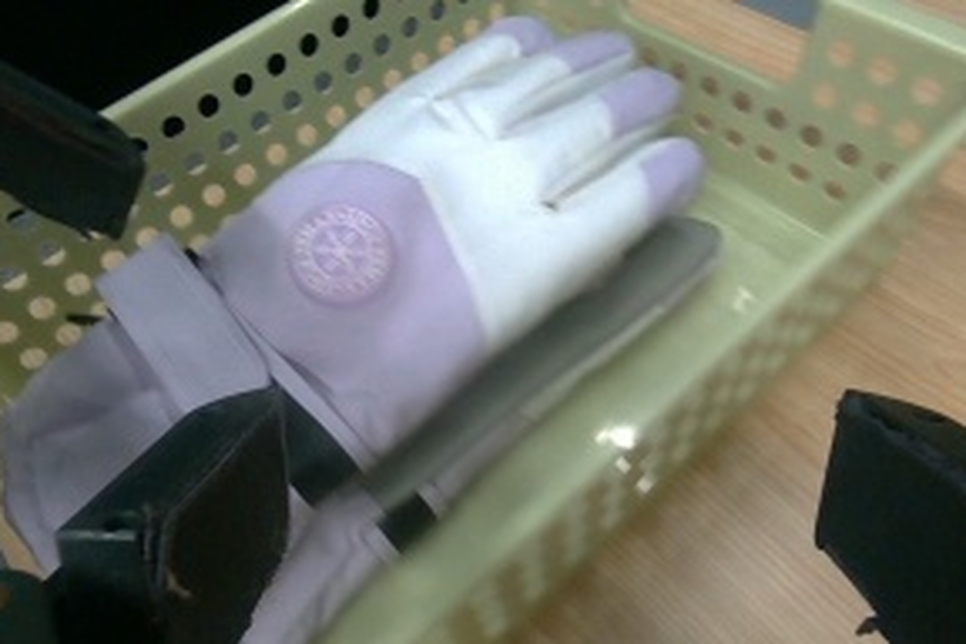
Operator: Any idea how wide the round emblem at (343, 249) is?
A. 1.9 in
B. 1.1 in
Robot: B
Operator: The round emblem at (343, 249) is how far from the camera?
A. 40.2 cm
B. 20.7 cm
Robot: B
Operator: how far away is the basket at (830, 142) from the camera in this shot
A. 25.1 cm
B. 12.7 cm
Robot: A
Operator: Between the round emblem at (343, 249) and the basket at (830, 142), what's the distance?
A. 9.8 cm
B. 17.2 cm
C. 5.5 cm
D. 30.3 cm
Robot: B
